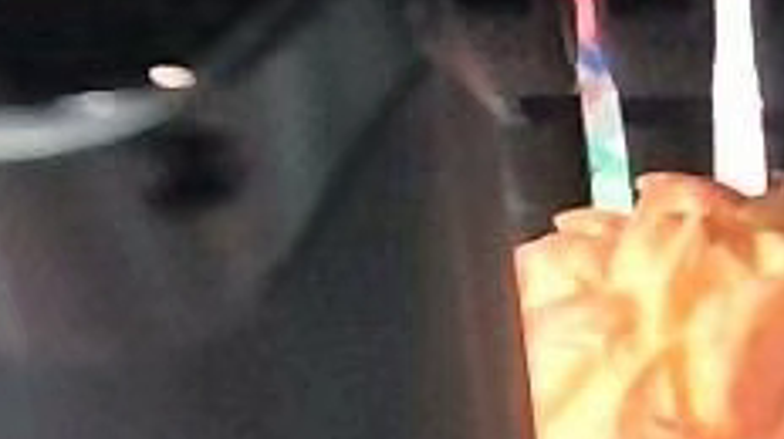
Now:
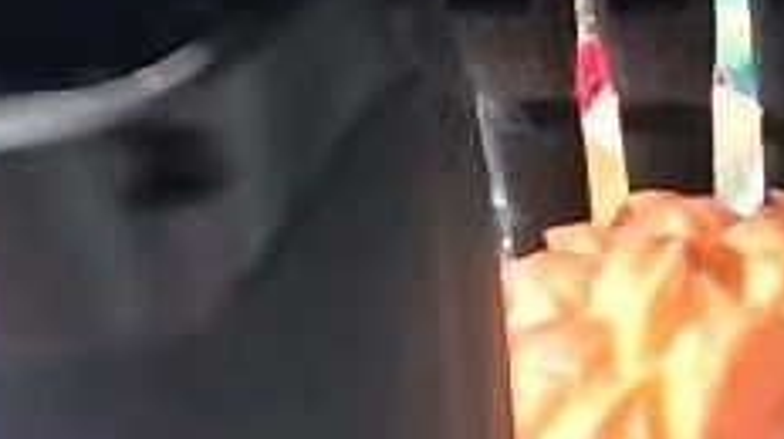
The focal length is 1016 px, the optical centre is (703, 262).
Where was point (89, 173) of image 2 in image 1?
on the gripper
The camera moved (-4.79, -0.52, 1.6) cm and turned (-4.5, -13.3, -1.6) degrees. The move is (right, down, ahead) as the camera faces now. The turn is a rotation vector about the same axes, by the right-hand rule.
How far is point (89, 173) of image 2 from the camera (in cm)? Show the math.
In image 1: it moves with the camera, so can't triangulate
Depth by eye ≈ 4.4 cm
